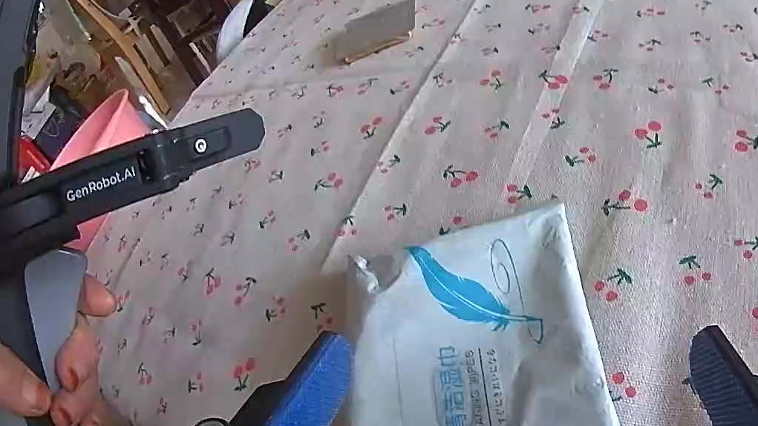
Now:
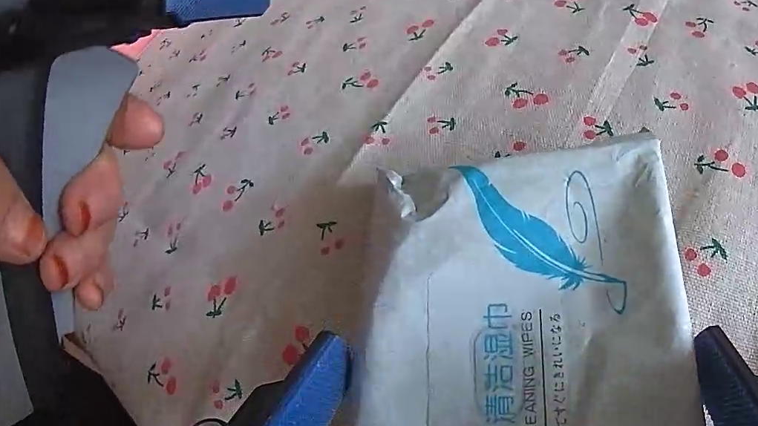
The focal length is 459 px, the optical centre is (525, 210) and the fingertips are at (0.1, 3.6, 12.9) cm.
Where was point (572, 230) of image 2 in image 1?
[498, 285]
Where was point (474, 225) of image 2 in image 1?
[423, 291]
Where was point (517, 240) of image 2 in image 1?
[456, 298]
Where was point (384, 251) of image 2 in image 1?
[358, 319]
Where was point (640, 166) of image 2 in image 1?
[547, 229]
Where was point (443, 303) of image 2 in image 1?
[406, 352]
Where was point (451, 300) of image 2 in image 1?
[412, 349]
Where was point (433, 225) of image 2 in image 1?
[392, 294]
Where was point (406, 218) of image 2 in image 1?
[371, 291]
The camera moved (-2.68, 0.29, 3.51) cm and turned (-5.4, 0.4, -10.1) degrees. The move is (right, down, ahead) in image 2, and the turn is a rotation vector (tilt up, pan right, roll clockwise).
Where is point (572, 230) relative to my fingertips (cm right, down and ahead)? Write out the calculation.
In image 1: (498, 285)
Lens distortion: small
Without the rotation = (498, 285) rotated by (5.4, -0.4, 10.1) degrees = (486, 235)
Parallax in x = 486 - 572 = -86 px
Pixels from centre = 486 - 525 = -39 px
Depth = (focal length · move right - pixels from centre · move ahead) / parallax = (459 · (-2.68) - (-39) · 3.51) / (-86) = (-1230.12 - (-136.89)) / (-86) = -1093.23 / (-86) = 12.7 cm
Right of the camera = (x - centre x) · depth / focal length = (572 - 525) · 12.7 / 459 = 1.3 cm
Down from the camera = (y - centre y) · depth / focal length = (230 - 210) · 12.7 / 459 = 0.6 cm
From the fingertips = (right, down, depth) - fingertips = (1.3, 0.6, 12.7) - (0.1, 3.6, 12.9) = (1.2, -3.0, -0.2) cm
Between the fingers? no
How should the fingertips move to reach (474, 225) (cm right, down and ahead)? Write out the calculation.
In image 1: (423, 291)
Lens distortion: too large to triangulate
Depth by eye ≈ 12.2 cm
Right of the camera = (x - centre x) · depth / focal length = (474 - 525) · 12.2 / 459 = -1.4 cm
Down from the camera = (y - centre y) · depth / focal length = (225 - 210) · 12.2 / 459 = 0.4 cm
From the fingertips = (right, down, depth) - fingertips = (-1.4, 0.4, 12.2) - (0.1, 3.6, 12.9) = (-1.5, -3.2, -0.7) cm
Between the fingers? no
